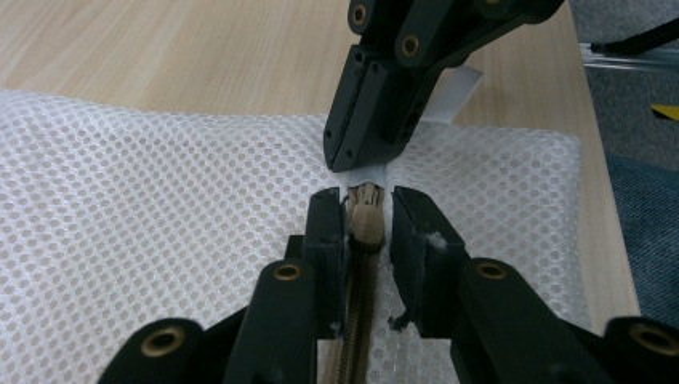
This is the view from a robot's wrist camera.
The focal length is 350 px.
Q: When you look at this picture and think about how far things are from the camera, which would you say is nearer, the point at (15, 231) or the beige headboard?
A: Beige headboard not visible
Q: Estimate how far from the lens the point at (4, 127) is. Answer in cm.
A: 14
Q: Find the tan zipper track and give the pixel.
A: (357, 319)
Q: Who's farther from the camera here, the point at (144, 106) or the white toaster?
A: Not in view
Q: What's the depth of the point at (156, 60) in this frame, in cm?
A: 17
